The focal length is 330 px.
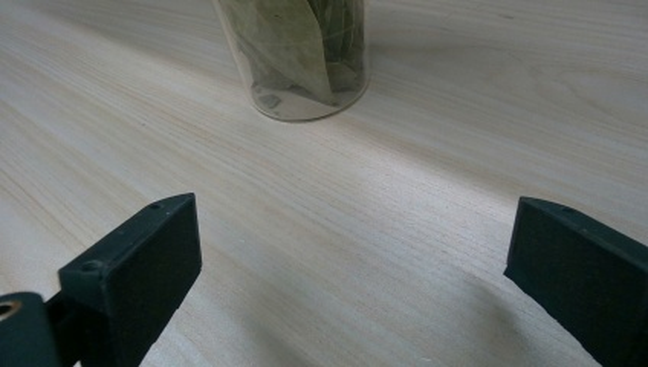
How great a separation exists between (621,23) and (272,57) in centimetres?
18.3

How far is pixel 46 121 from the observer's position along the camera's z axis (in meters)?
0.19

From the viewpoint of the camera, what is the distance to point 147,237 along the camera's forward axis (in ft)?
0.21

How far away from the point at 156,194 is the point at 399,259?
106 mm

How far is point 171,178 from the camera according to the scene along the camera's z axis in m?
0.15

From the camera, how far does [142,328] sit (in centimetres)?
6.3

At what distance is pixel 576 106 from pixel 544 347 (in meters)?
0.11

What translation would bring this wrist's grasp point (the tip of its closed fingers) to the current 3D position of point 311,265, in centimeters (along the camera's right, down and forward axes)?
(-1.3, 2.2, 0.5)

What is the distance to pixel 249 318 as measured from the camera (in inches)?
4.30

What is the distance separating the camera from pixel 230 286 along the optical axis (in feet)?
0.38

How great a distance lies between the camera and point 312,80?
147 mm

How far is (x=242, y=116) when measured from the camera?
0.550 feet

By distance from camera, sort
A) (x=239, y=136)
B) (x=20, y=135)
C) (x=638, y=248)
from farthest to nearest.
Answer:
(x=20, y=135) → (x=239, y=136) → (x=638, y=248)

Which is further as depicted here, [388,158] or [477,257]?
[388,158]

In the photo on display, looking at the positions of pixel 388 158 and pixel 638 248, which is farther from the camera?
pixel 388 158

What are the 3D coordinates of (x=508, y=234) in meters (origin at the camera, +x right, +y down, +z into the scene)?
(0.064, 0.018, 0.115)

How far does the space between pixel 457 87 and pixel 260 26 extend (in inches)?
3.78

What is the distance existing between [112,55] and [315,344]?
0.23 meters

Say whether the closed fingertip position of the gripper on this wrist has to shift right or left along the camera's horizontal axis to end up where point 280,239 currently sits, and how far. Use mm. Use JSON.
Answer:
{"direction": "left", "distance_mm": 25}

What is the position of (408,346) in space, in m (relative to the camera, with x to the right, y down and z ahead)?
(0.026, 0.049, 0.099)

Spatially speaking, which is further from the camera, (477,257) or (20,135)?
(20,135)

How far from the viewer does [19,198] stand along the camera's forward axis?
0.505ft

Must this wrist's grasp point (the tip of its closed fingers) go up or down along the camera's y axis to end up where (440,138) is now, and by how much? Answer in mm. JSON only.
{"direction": "up", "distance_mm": 26}

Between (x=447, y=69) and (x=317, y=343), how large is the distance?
0.14 m

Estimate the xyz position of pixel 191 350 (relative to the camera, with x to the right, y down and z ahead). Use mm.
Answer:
(-42, 54, 105)

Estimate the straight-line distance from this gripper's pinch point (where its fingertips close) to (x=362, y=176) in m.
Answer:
0.03

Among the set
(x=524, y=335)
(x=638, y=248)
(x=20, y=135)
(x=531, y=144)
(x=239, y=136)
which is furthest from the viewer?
(x=20, y=135)
